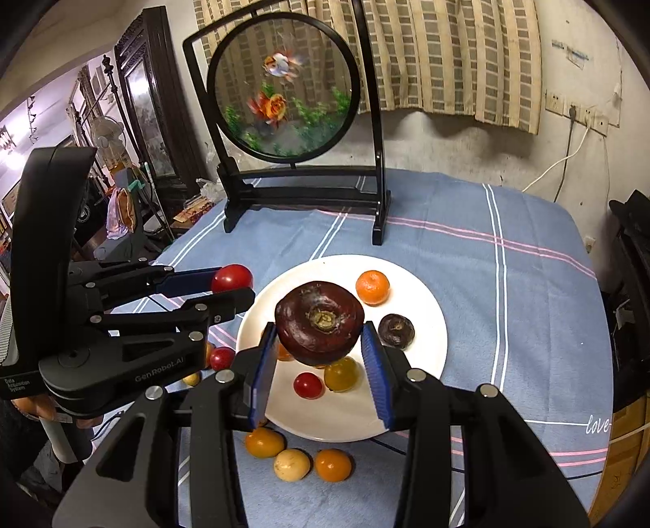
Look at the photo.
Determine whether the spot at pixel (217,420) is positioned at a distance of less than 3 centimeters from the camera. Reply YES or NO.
NO

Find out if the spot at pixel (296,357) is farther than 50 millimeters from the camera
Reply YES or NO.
YES

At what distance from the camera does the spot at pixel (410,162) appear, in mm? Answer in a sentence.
The range from the camera to the spot at pixel (410,162) is 988 millimeters.

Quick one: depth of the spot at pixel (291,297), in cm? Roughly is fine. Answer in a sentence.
The distance between the lens and the spot at pixel (291,297) is 12 centimeters.

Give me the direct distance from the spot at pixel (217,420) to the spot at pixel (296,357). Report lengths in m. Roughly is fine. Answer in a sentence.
The spot at pixel (217,420) and the spot at pixel (296,357) are 0.06 meters apart.

